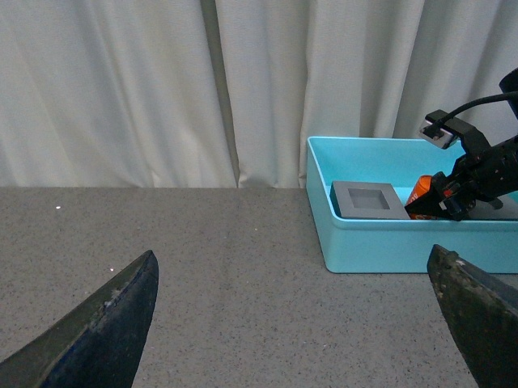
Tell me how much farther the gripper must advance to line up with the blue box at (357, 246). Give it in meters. about 0.248 meters
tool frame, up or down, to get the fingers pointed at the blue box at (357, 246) down
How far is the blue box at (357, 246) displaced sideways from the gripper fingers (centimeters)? right: 11.7 centimeters
